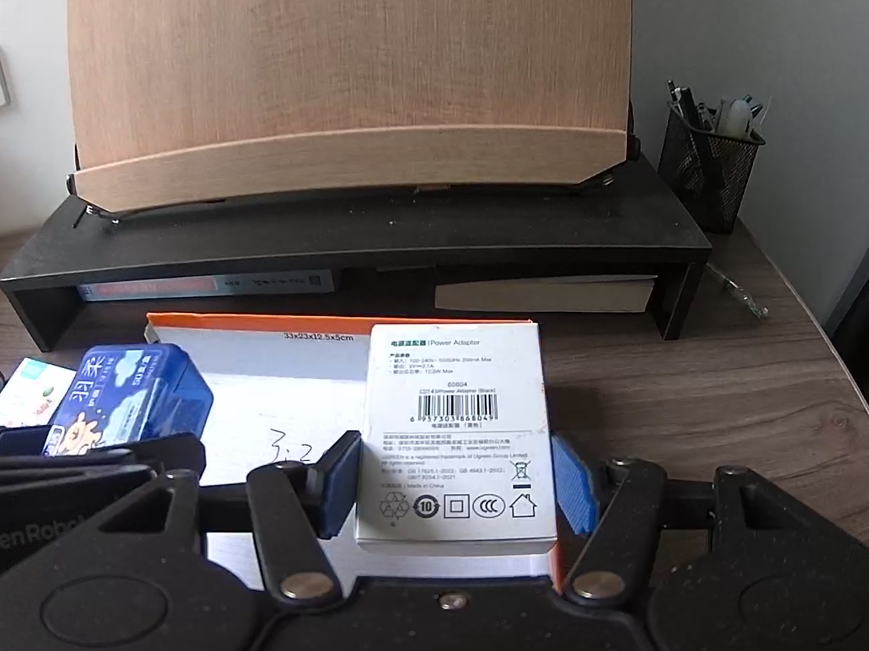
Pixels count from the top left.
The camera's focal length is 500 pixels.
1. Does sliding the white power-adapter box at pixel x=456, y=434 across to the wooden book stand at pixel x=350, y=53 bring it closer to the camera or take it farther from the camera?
farther
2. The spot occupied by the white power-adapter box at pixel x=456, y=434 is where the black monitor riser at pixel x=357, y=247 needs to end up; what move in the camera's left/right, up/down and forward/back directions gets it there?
right 2.0 in / down 2.7 in / back 5.0 in
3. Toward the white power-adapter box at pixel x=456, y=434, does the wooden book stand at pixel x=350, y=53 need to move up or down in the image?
down
